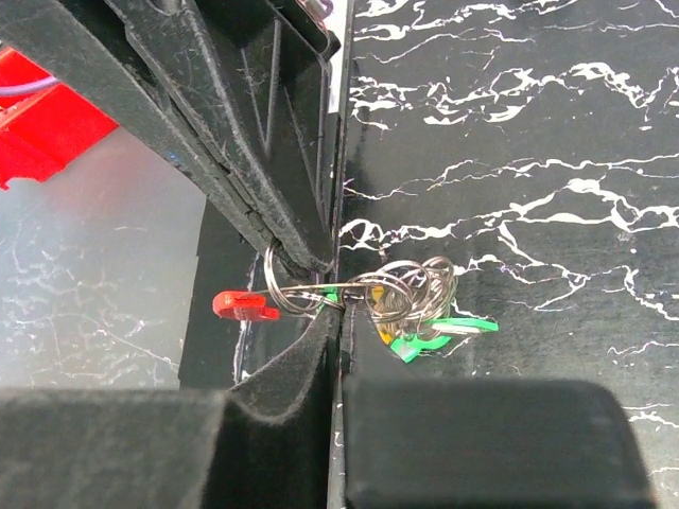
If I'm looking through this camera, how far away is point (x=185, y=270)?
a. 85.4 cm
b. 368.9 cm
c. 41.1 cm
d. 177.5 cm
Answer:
c.
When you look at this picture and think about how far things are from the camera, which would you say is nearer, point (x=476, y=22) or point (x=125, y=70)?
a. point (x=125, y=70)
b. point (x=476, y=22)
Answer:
a.
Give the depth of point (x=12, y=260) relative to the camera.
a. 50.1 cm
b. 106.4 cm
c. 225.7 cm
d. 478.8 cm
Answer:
a.
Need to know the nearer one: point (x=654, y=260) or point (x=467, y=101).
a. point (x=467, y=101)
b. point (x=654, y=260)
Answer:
b.
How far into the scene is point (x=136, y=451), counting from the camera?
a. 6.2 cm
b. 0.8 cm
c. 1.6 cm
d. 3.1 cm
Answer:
d.
